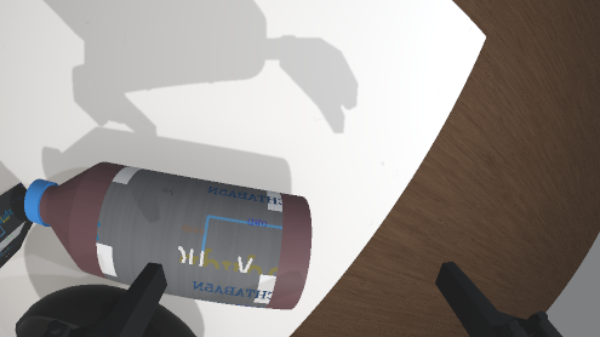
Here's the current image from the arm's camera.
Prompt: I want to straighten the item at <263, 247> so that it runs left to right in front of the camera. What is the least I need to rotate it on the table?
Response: around 14 deg

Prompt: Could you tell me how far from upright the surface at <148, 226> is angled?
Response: around 52 deg

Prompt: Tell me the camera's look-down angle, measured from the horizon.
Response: around 69 deg

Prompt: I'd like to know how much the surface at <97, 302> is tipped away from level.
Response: around 73 deg

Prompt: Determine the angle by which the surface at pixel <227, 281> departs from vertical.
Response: around 86 deg

